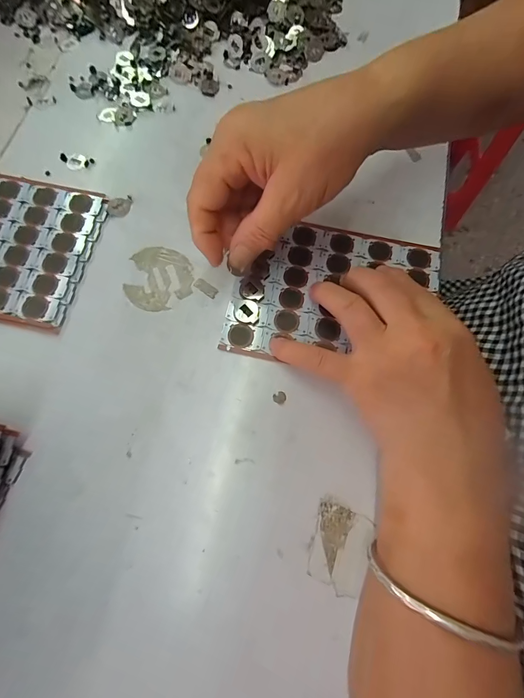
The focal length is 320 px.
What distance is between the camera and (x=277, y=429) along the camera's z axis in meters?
0.217

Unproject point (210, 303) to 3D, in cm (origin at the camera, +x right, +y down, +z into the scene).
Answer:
(-3.9, -3.4, 24.0)

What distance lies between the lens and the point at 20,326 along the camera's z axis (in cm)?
22.6

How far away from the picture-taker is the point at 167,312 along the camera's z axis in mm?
238

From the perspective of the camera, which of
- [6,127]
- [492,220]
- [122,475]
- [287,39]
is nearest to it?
[122,475]

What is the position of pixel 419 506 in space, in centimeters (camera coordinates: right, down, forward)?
(7.8, 7.8, 16.0)

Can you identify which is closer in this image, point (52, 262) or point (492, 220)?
point (52, 262)

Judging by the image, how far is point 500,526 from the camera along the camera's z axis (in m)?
0.153

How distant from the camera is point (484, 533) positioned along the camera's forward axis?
15.1cm

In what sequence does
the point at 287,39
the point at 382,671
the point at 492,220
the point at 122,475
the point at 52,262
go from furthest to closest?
the point at 492,220, the point at 287,39, the point at 52,262, the point at 122,475, the point at 382,671

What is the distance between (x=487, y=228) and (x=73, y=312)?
53.66 inches

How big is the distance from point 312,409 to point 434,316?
3.74 inches

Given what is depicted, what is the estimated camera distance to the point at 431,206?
0.879 ft

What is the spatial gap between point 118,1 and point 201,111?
140mm

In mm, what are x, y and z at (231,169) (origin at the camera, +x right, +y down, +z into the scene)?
(-16, -97, 174)

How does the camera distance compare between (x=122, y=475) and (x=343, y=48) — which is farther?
(x=343, y=48)

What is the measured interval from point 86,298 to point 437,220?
28.4cm

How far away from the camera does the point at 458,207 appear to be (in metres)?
1.139

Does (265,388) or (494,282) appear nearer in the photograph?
(265,388)

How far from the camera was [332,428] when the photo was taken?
216mm

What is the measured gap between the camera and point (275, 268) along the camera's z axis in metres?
0.245

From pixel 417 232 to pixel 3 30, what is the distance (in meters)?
0.429

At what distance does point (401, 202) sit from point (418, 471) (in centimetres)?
21.5
